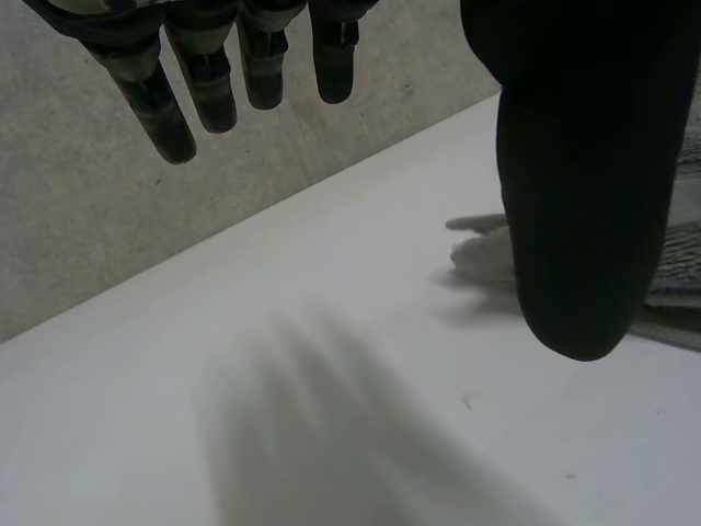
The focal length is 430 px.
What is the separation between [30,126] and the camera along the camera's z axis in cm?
50.5

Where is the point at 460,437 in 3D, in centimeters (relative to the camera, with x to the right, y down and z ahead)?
(4.7, 7.4, 18.6)

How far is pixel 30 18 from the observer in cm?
48.2

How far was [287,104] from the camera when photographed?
2.077ft

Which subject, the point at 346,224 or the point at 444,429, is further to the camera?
the point at 346,224

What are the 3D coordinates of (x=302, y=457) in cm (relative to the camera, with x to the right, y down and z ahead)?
(-2.4, 9.3, 20.9)

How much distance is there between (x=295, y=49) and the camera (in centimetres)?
61.9

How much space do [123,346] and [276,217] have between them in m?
0.27

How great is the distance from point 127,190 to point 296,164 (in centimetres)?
23.8

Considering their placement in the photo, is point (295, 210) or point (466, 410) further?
point (295, 210)

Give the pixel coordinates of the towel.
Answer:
[482,250]

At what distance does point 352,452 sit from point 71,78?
55.5cm

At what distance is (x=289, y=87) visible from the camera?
627 millimetres

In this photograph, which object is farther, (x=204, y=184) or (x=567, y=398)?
(x=204, y=184)

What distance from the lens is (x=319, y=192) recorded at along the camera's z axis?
2.064 ft

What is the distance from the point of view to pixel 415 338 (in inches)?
10.12

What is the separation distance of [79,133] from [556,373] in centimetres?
58.5

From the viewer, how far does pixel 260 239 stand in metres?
0.54
